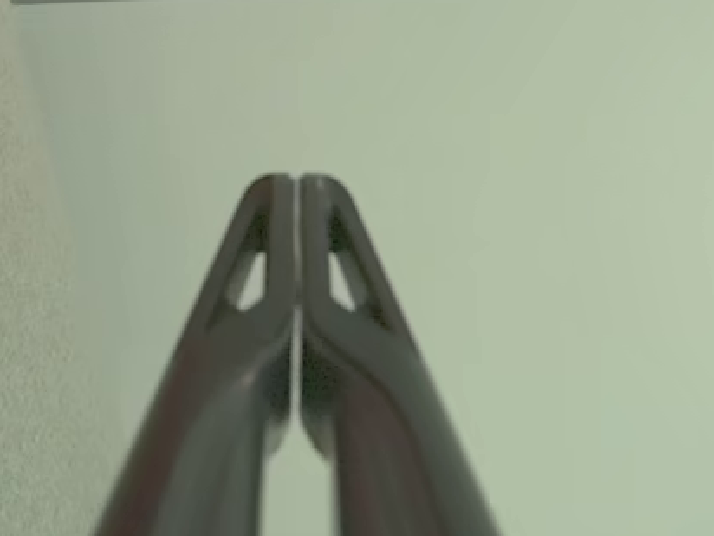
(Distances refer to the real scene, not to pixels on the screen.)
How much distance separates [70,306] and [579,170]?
543 millimetres

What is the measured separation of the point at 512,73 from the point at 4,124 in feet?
1.68

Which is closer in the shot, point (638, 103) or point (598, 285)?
point (638, 103)

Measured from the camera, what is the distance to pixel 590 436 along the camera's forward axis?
1.09 meters

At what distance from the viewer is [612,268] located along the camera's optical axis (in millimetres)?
922

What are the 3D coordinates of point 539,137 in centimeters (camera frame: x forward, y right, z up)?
(80.7, 17.1, 12.5)

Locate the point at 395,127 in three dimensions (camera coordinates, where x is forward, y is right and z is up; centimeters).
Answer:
(78.2, 3.6, 13.2)

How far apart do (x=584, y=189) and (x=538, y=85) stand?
5.24 inches

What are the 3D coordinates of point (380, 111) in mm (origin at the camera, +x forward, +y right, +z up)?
(769, 22, 145)

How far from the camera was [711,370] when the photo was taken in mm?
1041

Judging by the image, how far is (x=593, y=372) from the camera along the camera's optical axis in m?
1.02

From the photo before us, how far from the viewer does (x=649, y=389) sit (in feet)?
3.44

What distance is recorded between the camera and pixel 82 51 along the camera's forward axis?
27.91 inches

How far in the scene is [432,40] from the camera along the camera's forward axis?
2.395 feet

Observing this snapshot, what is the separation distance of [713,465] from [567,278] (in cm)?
40.1

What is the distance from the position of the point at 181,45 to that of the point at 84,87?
3.95 inches

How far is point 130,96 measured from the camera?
29.13 inches

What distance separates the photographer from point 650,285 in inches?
37.19

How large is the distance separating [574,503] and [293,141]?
0.67 meters
